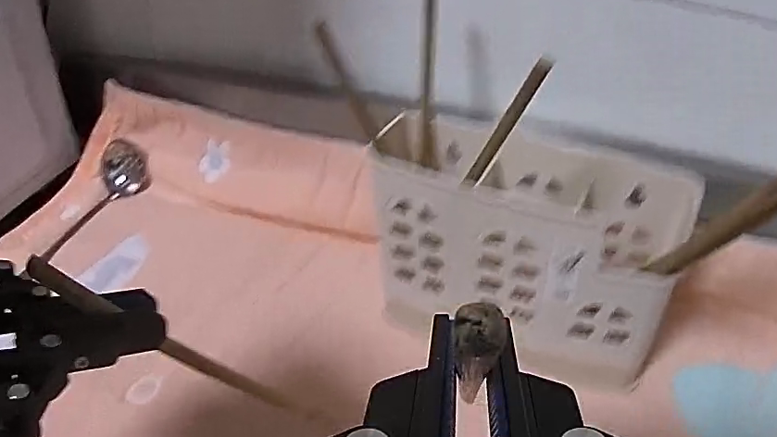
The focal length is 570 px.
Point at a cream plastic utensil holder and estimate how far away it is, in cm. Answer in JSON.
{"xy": [555, 235], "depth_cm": 30.4}
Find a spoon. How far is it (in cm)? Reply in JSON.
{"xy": [122, 165], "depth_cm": 52.6}
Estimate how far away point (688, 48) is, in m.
0.359
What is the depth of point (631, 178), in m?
0.339
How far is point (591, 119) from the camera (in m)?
0.414
